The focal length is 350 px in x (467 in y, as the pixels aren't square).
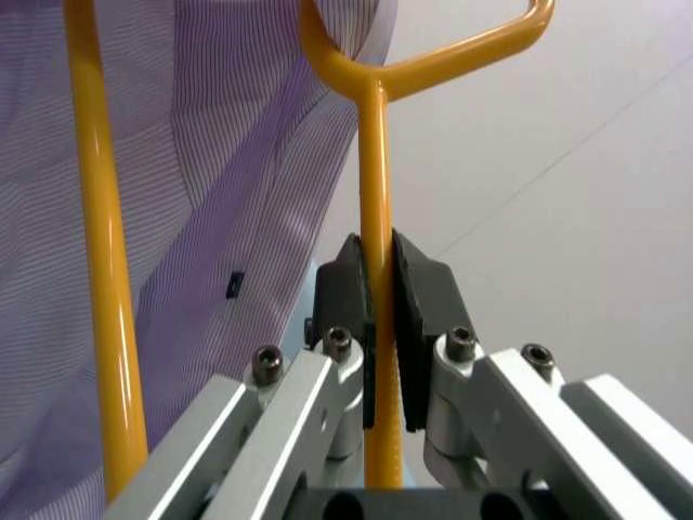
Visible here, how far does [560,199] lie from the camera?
675mm

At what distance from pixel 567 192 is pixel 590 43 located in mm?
279

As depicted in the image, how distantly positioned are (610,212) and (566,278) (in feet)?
0.452

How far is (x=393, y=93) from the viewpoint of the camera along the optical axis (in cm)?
14.2

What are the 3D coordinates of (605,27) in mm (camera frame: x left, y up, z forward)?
(-567, 380, 753)

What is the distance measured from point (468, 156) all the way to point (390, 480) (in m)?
0.671

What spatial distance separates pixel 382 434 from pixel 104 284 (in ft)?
0.324

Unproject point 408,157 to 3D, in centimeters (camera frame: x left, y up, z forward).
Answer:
(-13.4, 16.0, 71.9)

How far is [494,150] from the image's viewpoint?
0.710 metres

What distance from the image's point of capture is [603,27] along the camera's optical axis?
754mm

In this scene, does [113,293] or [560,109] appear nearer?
[113,293]

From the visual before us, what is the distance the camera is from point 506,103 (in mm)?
735

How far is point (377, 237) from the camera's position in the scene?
12.5cm

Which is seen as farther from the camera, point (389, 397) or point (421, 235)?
point (421, 235)

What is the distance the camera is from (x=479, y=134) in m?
0.721

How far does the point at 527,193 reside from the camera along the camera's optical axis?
0.685 meters
